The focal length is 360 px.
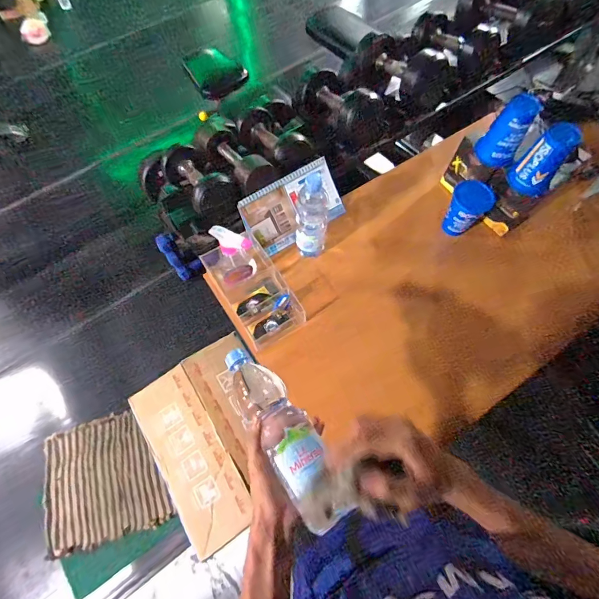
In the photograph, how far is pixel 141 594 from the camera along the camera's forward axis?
1328 millimetres

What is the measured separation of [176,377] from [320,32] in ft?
8.01

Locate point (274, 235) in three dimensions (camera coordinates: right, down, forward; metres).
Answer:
(-0.062, -0.156, 0.865)

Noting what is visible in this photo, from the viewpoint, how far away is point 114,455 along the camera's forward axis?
1479 millimetres

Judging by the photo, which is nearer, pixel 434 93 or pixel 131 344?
pixel 434 93

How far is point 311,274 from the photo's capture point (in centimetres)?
87.4

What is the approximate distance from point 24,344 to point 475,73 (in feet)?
7.54

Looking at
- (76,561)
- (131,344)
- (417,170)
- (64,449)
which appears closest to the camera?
(417,170)

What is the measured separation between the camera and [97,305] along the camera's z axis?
183.4cm

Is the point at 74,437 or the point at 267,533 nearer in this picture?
the point at 267,533

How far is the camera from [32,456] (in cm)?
156.5

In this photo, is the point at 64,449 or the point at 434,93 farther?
the point at 64,449

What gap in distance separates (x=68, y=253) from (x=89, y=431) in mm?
1051

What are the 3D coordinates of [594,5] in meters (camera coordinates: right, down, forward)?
(1.330, -1.323, 1.608)

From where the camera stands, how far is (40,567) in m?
1.37

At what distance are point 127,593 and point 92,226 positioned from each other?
1.75 m

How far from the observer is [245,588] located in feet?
1.25

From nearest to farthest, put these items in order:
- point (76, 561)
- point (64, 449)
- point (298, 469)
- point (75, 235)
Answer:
point (298, 469) < point (76, 561) < point (64, 449) < point (75, 235)

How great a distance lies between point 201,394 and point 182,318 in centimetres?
113.2

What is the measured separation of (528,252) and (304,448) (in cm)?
81.3

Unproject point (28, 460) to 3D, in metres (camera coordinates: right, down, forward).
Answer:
(-1.178, 0.699, 1.552)

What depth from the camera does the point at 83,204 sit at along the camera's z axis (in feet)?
7.53

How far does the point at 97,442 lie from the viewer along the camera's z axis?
1.50 m
